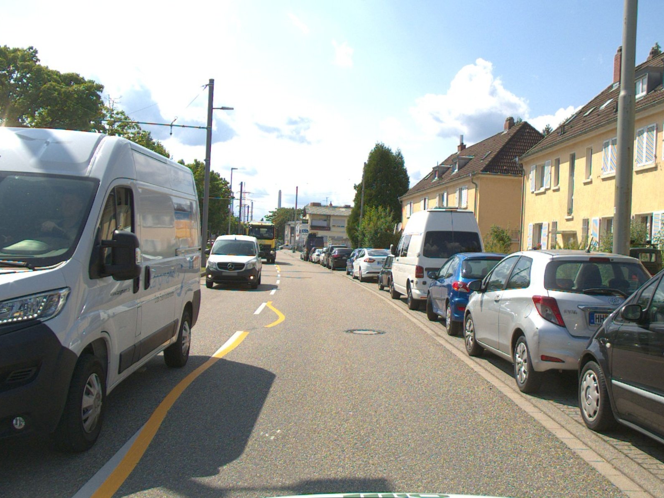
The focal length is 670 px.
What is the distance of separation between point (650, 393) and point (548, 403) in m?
1.94

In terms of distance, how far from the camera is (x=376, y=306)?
17283 millimetres

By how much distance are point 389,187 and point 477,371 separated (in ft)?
234

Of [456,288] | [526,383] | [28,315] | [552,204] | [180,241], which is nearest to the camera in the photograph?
[28,315]

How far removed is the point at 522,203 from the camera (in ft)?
119

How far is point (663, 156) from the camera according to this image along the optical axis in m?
21.9

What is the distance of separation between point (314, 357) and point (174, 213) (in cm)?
285

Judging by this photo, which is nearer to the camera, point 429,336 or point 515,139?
point 429,336

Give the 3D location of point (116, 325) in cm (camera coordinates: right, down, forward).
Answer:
(-173, 59, 548)

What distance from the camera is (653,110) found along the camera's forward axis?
889 inches

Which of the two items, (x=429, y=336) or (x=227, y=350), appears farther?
(x=429, y=336)

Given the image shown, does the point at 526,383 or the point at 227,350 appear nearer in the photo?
the point at 526,383

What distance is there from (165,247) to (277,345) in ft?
11.8

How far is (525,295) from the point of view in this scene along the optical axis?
729cm

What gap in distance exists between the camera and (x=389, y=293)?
21808 millimetres

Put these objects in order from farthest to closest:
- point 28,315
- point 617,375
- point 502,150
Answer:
point 502,150, point 617,375, point 28,315

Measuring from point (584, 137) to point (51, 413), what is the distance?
2726 centimetres

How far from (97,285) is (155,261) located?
2.07ft

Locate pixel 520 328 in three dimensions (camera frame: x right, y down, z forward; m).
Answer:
(2.12, 0.86, 7.49)

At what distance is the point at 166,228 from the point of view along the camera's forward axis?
23.6 ft

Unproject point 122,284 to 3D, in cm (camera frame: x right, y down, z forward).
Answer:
(-176, 28, 571)

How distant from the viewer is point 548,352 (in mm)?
6732

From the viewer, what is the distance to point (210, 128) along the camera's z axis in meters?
37.6
